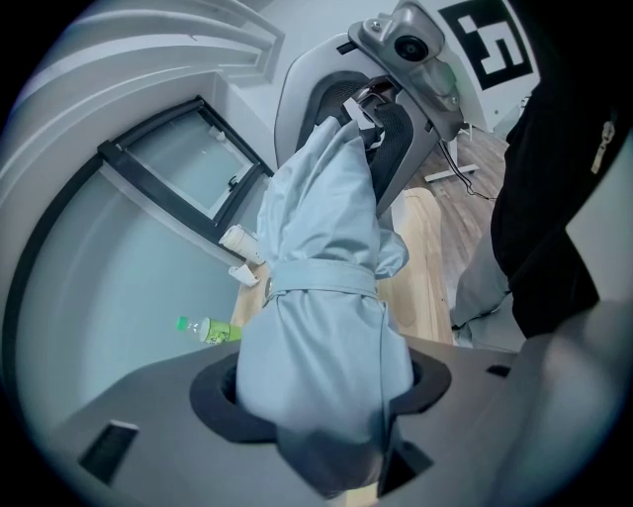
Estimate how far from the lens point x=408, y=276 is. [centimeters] 28.3
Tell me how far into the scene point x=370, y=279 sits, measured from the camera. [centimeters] 8.3
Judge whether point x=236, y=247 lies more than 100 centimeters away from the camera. No.
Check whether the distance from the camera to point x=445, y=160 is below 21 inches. No.
